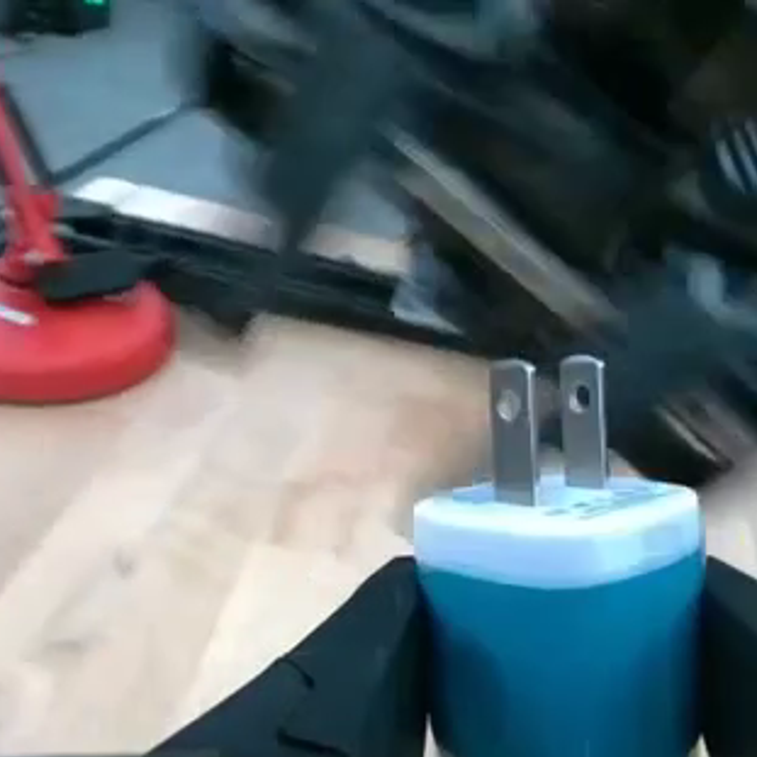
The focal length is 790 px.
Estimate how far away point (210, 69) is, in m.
0.186
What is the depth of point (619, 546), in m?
0.083
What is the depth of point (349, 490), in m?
0.441
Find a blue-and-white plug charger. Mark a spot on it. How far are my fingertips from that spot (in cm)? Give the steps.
Where the fingertips would meet: pixel (552, 584), depth ≈ 11.0 cm
Blue-and-white plug charger: pixel (561, 556), depth ≈ 8.3 cm
Ahead = object depth - fingertip depth = 8.3 - 11.0 = -2.7 cm
Right of the fingertips ≈ -0.2 cm
Down from the fingertips ≈ -0.8 cm
Total distance = sqrt(ahead^2 + right^2 + down^2) = sqrt((-2.7)^2 + (-0.2)^2 + (-0.8)^2) = 2.8 cm
